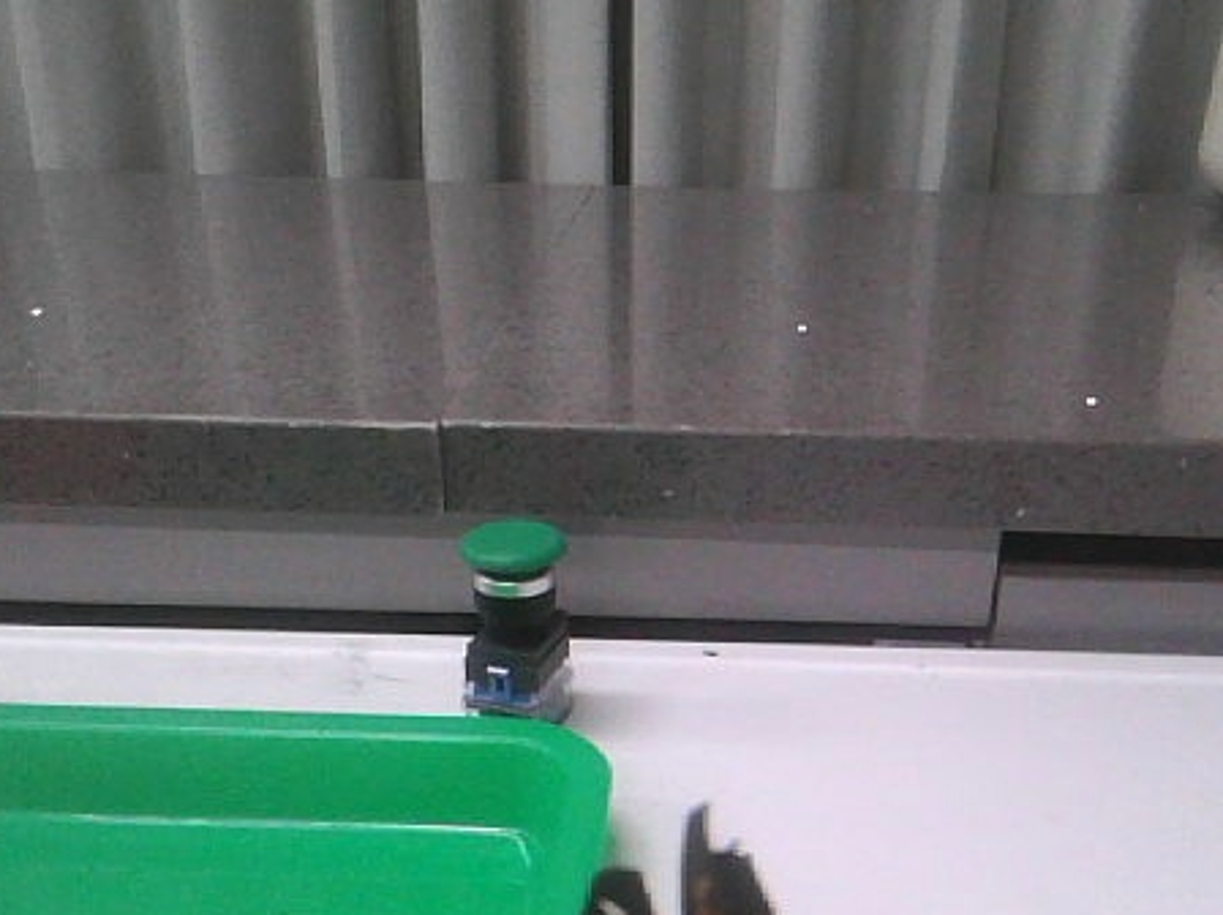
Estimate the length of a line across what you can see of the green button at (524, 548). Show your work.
Real size ≈ 3.5 cm
Endpoints: (461, 548), (565, 548)
Size in pixels = 565 − 461 = 104 px
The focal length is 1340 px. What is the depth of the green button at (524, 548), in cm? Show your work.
Depth = focal length × real size / size in pixels = 1340 × 3.5 / 104 = 45.1 cm
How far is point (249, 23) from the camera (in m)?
0.98
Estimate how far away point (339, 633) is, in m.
0.57
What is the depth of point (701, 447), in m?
0.52
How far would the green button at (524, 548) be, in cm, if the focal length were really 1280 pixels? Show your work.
Depth = focal length × real size / size in pixels = 1280 × 3.5 / 104 = 43.1 cm
